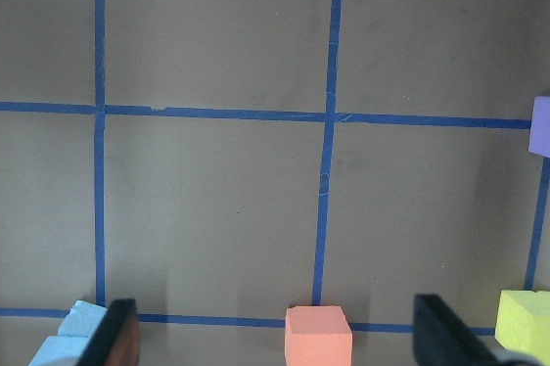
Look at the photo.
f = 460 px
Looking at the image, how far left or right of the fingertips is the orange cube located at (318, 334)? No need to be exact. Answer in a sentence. I need to move sideways to line up with the orange cube located at (318, 334), and the move is 7 centimetres to the right.
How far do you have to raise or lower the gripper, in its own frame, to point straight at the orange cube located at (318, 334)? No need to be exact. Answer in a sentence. The up/down move of the end effector in its own frame that lines it up with the orange cube located at (318, 334) is 17 centimetres down.
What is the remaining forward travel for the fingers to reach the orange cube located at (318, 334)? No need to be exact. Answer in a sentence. The approach depth from the fingertips to the orange cube located at (318, 334) is about 29 centimetres.
